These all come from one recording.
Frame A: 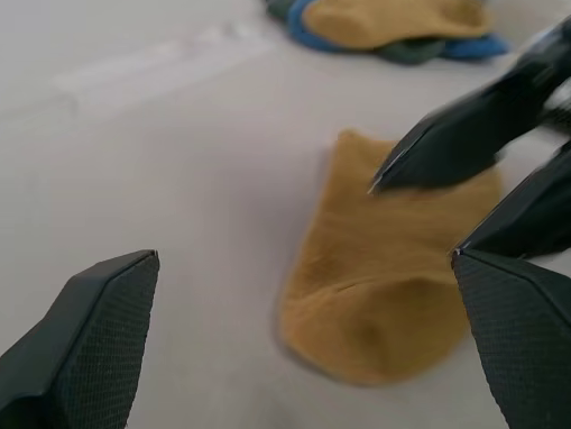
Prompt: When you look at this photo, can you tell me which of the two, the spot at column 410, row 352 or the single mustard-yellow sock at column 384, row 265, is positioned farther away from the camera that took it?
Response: single mustard-yellow sock at column 384, row 265

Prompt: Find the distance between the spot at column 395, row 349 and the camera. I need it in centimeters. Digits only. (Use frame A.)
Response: 15.0

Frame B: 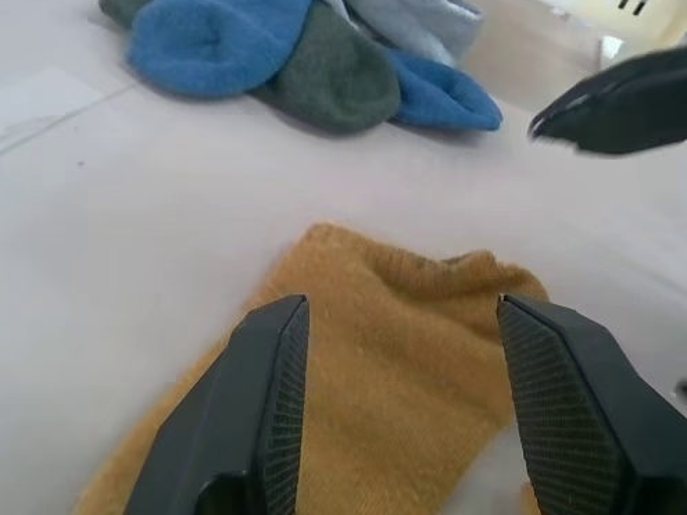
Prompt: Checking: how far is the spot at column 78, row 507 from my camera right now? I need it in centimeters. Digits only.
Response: 12.5

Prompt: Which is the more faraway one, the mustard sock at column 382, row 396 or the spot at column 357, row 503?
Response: mustard sock at column 382, row 396

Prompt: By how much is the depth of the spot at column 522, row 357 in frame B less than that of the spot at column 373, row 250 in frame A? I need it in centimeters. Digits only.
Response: 9.3

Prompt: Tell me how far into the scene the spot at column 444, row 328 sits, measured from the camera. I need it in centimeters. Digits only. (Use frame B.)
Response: 18.3

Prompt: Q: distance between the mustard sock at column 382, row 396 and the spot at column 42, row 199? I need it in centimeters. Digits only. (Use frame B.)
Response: 13.7

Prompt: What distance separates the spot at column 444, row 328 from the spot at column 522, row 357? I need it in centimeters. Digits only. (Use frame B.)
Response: 9.1

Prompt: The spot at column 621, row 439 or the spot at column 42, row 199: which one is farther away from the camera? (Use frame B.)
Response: spot at column 42, row 199

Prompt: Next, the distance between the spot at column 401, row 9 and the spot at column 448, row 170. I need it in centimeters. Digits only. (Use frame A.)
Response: 27.2

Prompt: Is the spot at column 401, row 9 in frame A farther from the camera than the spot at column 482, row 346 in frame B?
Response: yes

